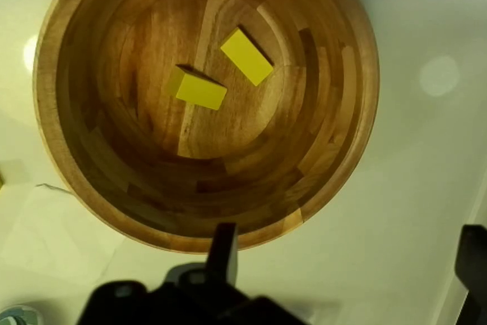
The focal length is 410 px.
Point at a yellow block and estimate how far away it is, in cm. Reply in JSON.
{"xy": [200, 92], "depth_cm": 45.7}
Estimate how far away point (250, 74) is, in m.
0.47
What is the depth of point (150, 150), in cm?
47.2
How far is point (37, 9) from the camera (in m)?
0.40
